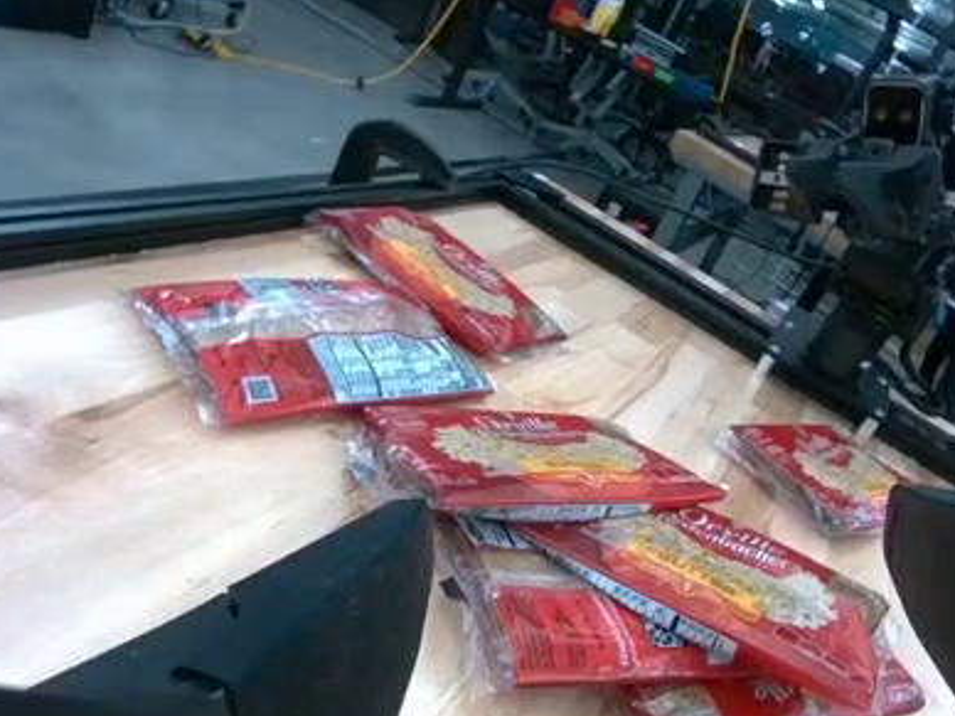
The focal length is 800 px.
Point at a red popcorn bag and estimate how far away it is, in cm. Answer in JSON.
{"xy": [397, 242], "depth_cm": 53.9}
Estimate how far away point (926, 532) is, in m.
0.095
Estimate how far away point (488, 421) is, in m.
0.407
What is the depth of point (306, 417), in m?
0.369
